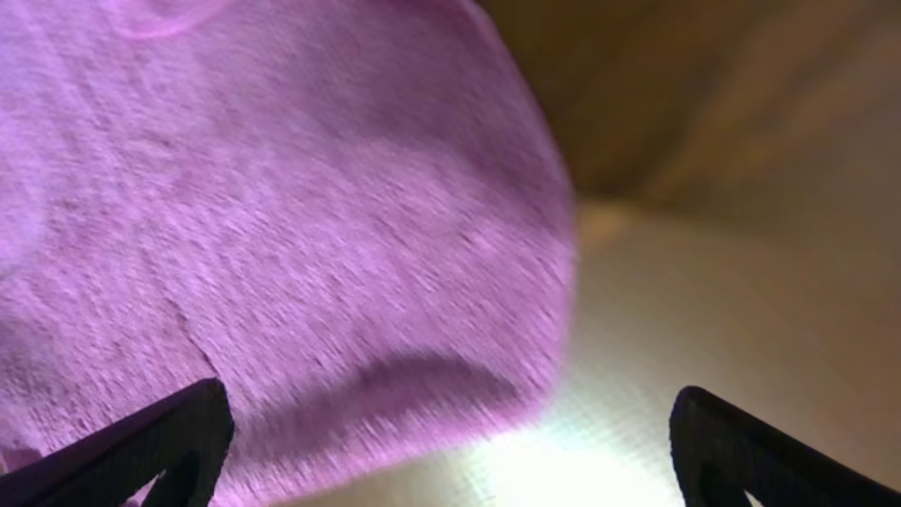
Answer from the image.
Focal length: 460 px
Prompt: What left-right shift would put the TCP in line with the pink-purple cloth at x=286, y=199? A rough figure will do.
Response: Around 6 centimetres to the left.

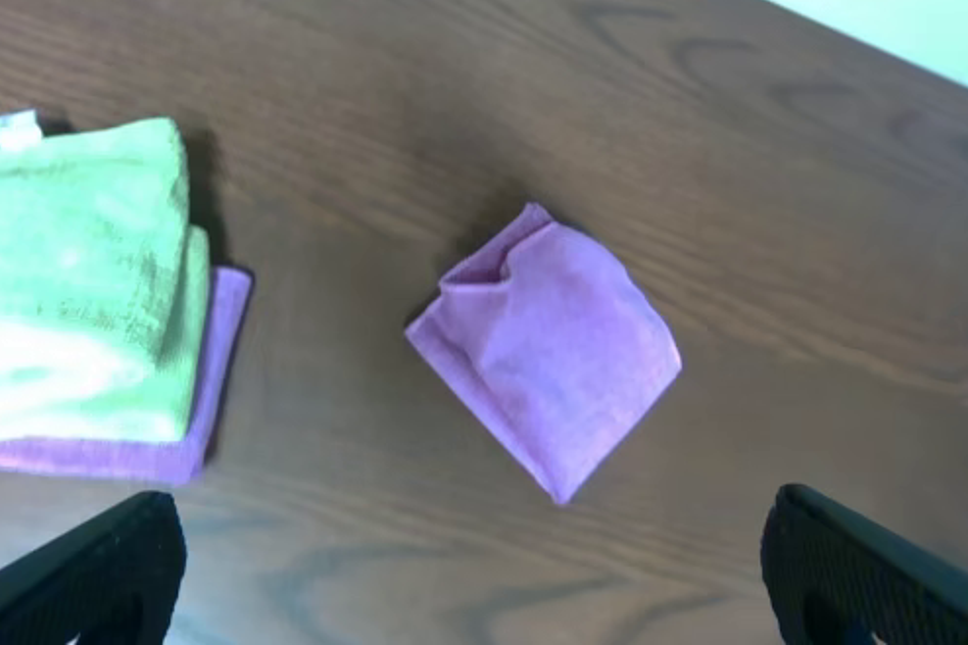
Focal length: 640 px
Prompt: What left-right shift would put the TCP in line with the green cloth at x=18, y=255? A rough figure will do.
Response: Around 19 centimetres to the left.

